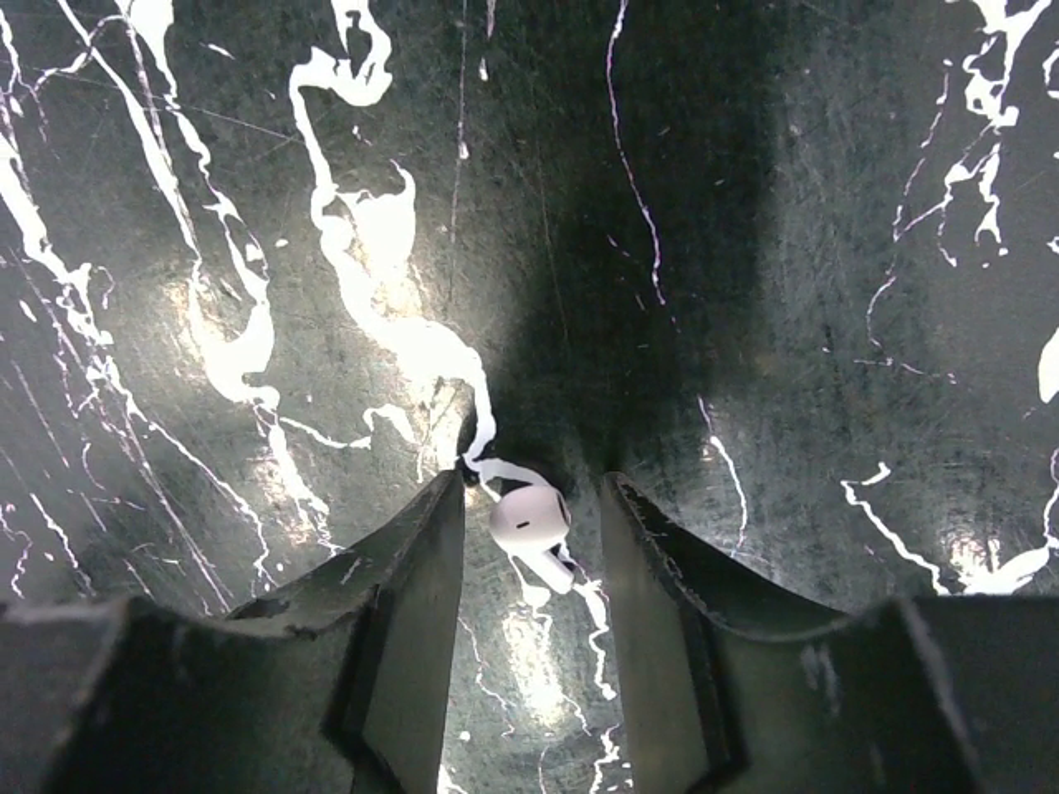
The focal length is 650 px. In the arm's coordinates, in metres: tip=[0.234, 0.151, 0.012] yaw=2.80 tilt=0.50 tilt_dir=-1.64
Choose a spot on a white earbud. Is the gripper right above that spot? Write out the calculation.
White earbud: pixel (531, 516)
Going straight down, the gripper lands at: (528, 488)
Gap right in the image ~ 0.001 m
Gap up in the image ~ -0.006 m
Image right, in the arm's axes = (cos(yaw), sin(yaw)) = (cos(2.80), sin(2.80)) = (-0.942, 0.335)
Image up, in the arm's axes = (-sin(yaw), cos(yaw)) = (-0.335, -0.942)
Move = gap right * image right + gap up * image up = 0.001 * (-0.942, 0.335) + (-0.006) * (-0.335, -0.942) = (0.001, 0.006) m
Target = tip + move = (0.234, 0.151) + (0.001, 0.006) = (0.235, 0.157) m
Length of the move = sqrt(0.001**2 + 0.006**2) = 0.006 m
Lined up (within 0.02 m)? 0.006 < 0.02, so yes
